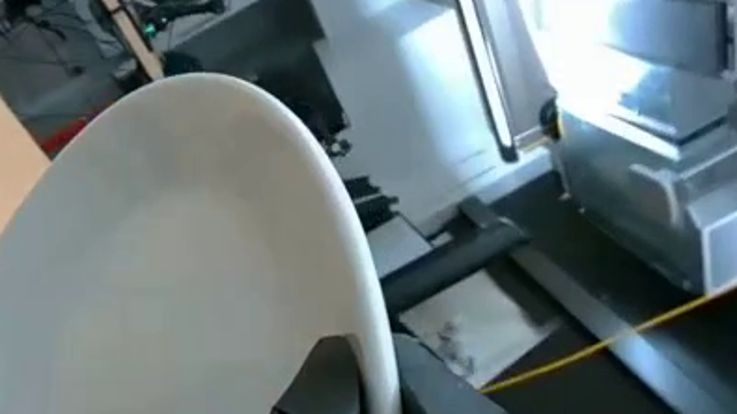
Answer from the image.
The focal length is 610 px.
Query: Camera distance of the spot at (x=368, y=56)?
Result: That's 13.9ft.
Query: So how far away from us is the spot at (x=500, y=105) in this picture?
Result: About 14.4ft from the camera.
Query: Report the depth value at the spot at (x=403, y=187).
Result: 15.6ft, roughly.
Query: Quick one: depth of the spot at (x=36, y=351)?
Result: Its depth is about 0.6ft.
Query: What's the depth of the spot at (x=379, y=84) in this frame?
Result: Roughly 14.2ft.
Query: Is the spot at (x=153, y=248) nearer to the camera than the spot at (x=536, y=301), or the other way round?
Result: It's the spot at (x=153, y=248).
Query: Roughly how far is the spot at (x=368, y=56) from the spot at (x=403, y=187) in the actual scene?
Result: Just about 3.4ft.
